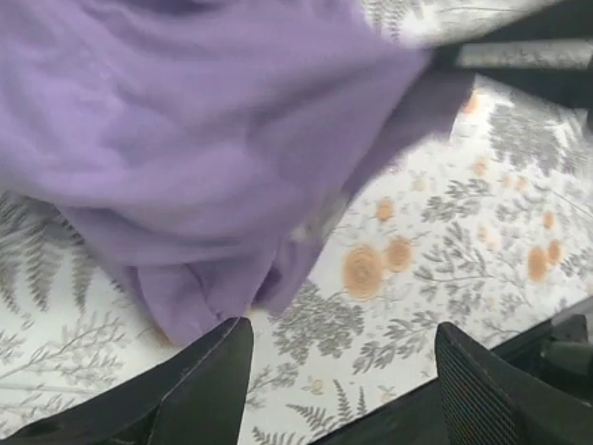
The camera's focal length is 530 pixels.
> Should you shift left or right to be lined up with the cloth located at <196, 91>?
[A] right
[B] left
[B]
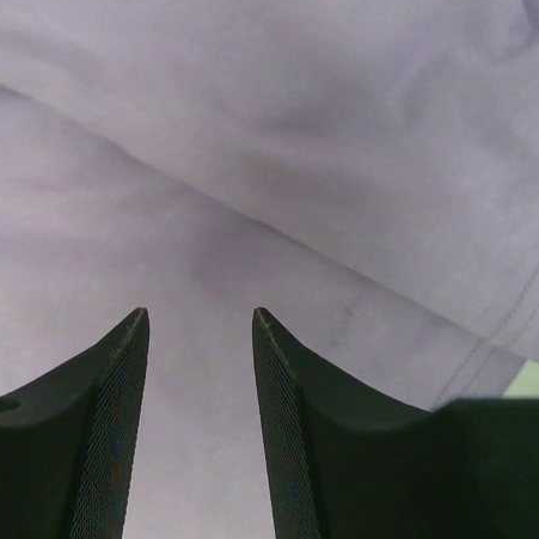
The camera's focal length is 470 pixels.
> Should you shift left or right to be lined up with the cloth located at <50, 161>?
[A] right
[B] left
[B]
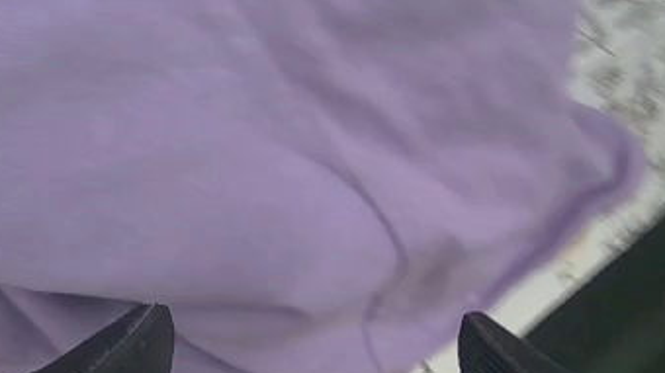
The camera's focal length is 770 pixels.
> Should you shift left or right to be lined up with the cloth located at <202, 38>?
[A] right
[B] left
[B]
